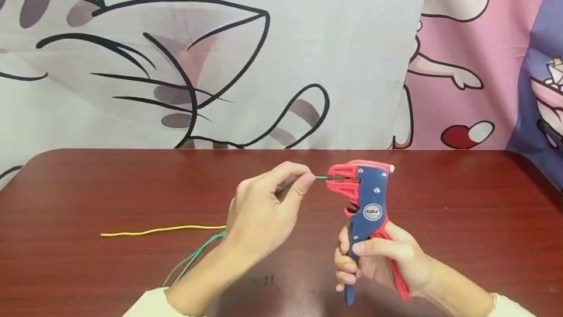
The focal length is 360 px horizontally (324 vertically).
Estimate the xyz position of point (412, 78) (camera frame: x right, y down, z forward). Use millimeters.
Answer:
(245, -165, 646)

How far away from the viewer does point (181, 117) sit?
71.2 centimetres

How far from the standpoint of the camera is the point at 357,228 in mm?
400

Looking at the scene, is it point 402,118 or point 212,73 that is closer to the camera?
point 212,73

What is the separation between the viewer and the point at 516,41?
0.593 metres

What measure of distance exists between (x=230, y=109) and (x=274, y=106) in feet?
0.272

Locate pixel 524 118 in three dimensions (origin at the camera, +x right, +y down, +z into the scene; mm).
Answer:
(485, -85, 669)

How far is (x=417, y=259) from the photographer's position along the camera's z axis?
368 millimetres

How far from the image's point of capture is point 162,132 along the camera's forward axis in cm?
73.1

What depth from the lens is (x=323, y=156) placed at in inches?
29.76

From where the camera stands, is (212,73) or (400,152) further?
(400,152)

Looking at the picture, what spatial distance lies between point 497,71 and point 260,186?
1.747 feet

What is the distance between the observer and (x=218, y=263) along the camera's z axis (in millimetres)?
376

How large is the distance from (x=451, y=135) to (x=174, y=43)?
57.9 centimetres

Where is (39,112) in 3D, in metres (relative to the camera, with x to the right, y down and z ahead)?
(-0.419, -0.092, 0.681)

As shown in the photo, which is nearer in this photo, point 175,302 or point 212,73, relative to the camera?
point 175,302

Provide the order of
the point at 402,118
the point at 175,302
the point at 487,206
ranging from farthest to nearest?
the point at 402,118 > the point at 487,206 > the point at 175,302

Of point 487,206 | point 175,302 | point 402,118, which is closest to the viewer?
point 175,302

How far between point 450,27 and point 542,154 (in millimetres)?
363

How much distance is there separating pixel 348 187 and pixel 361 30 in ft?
1.092

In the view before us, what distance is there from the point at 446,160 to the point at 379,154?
141 mm

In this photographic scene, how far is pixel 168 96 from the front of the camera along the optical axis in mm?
679

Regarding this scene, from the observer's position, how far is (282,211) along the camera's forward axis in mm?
391
